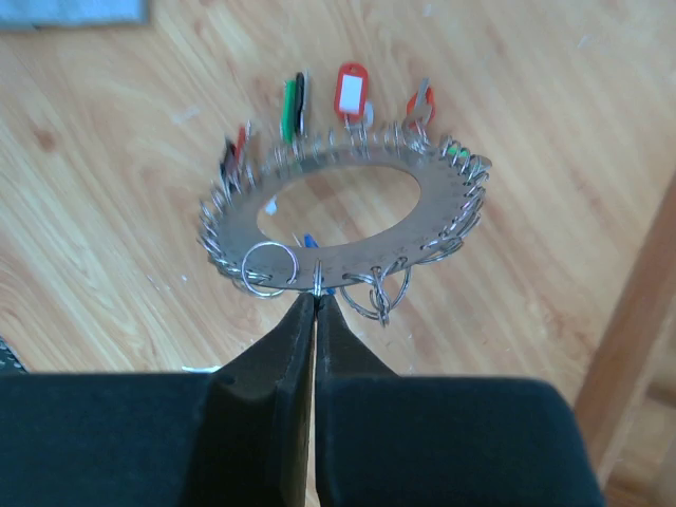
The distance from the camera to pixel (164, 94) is 0.306m.
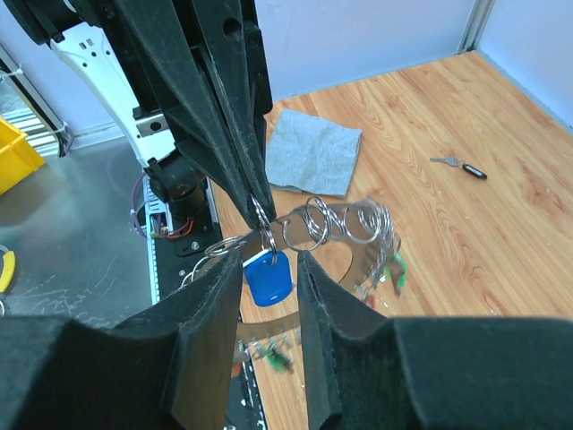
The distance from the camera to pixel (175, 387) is 0.059m.
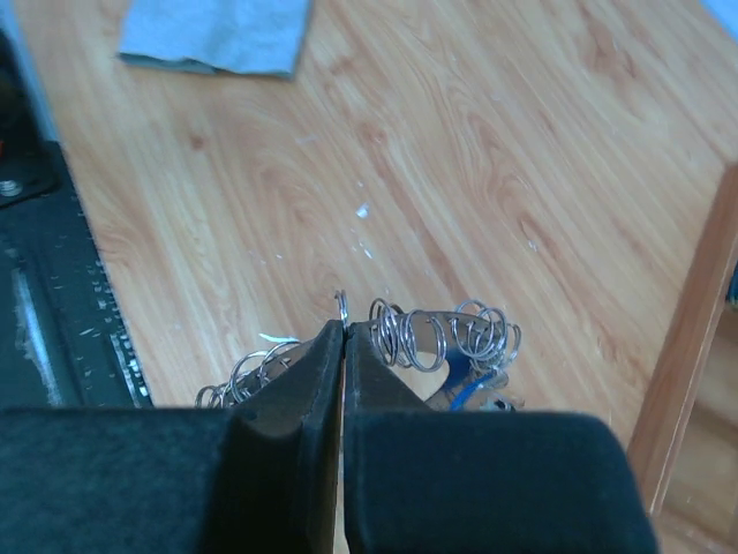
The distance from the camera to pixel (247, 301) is 0.384m.
